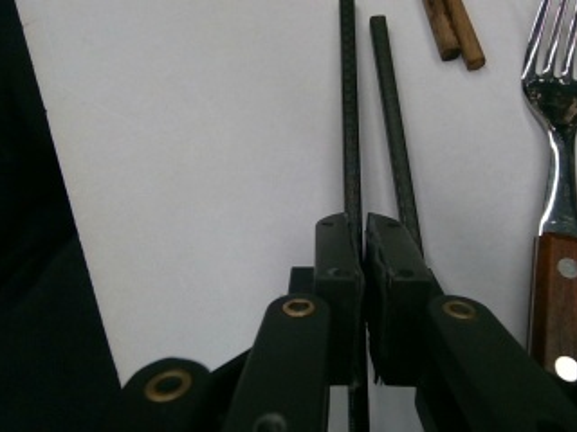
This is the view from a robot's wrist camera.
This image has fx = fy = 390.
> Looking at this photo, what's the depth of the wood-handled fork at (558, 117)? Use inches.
5.0 inches, roughly.
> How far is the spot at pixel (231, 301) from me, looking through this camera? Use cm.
I'd estimate 12.0 centimetres.
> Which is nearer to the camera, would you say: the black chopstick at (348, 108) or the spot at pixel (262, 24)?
The black chopstick at (348, 108).
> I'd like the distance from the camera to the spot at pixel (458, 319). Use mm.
About 64 millimetres.
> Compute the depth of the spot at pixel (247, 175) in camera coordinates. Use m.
About 0.136 metres.
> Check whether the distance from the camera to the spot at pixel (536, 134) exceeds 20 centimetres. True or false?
False
